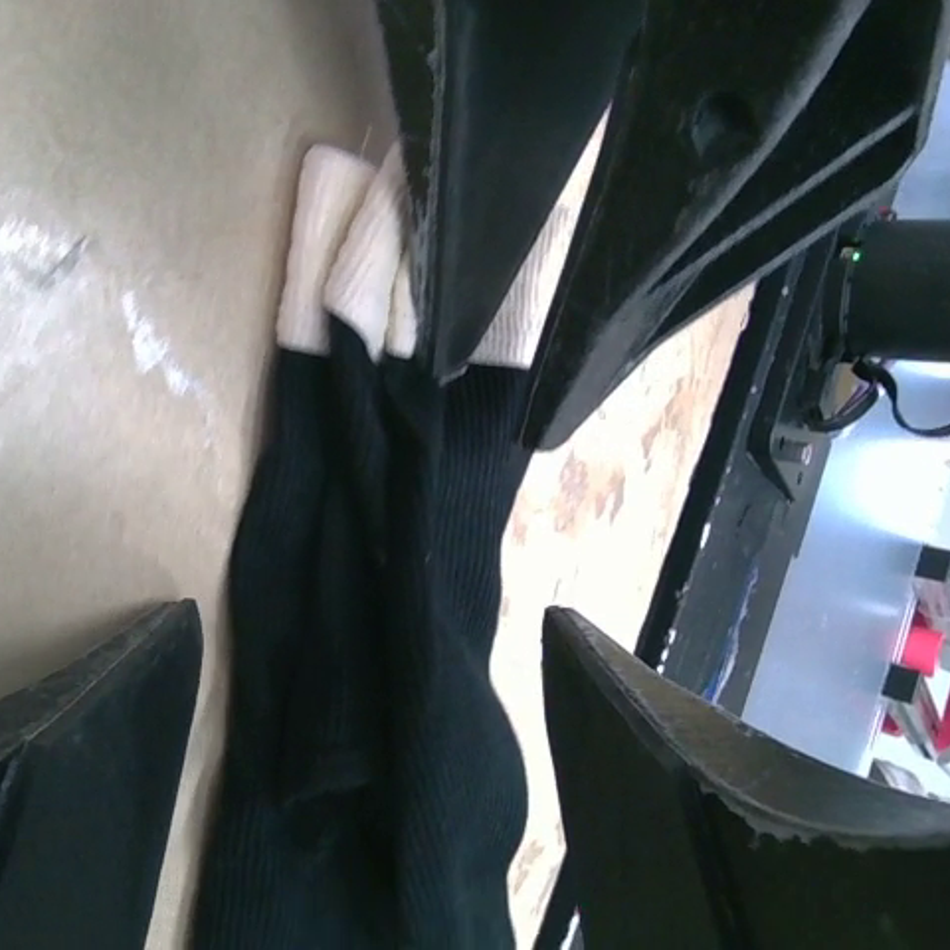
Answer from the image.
distance, fingertips to the black fabric at pixel <373, 796> (cm):
4
